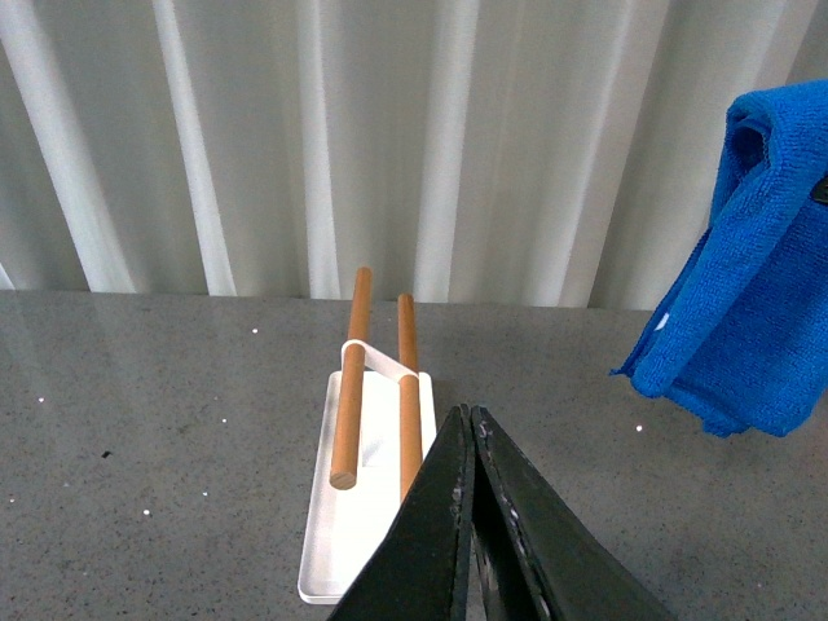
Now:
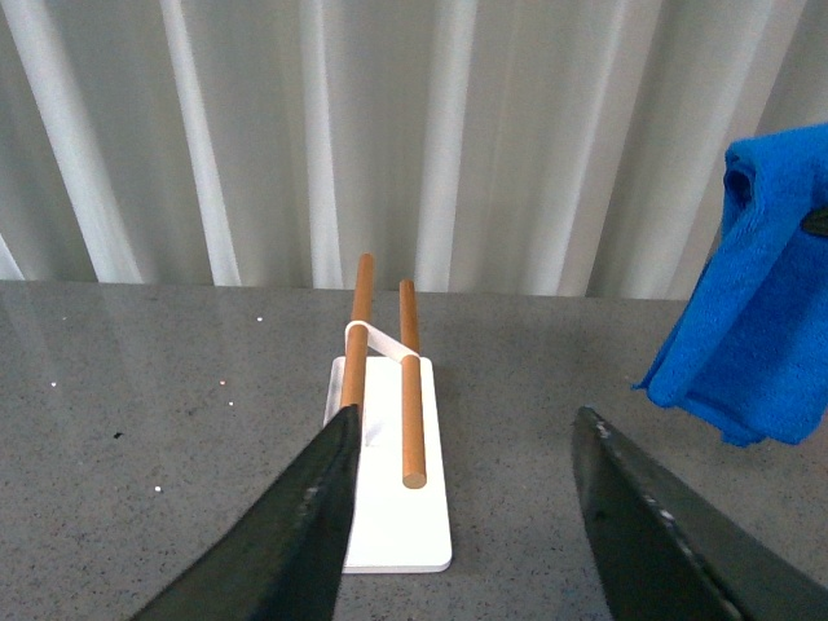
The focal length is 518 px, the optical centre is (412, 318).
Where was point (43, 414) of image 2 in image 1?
[29, 432]
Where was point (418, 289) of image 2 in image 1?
[417, 299]
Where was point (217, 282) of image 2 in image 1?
[212, 292]
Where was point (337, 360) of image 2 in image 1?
[333, 374]
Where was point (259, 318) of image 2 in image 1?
[254, 330]
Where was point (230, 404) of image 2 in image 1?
[223, 421]
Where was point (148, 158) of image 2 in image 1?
[141, 166]
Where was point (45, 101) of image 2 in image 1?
[35, 108]
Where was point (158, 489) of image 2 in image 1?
[147, 513]
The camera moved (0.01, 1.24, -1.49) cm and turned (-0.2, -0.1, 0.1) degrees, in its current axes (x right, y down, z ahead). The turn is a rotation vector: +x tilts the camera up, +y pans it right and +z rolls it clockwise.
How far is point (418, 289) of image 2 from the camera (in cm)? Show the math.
In image 1: (417, 299)
Lens distortion: small
With the camera's turn undone = (417, 299) rotated by (0.2, 0.1, -0.1) degrees = (418, 297)
Parallax in y = 297 - 289 = 8 px, too small to triangulate
Depth by eye ≈ 74.8 cm
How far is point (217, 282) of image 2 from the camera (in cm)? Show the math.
In image 1: (212, 292)
Lens distortion: small
With the camera's turn undone = (212, 292) rotated by (0.2, 0.1, -0.1) degrees = (213, 291)
Parallax in y = 291 - 282 = 9 px, too small to triangulate
Depth by eye ≈ 72.8 cm
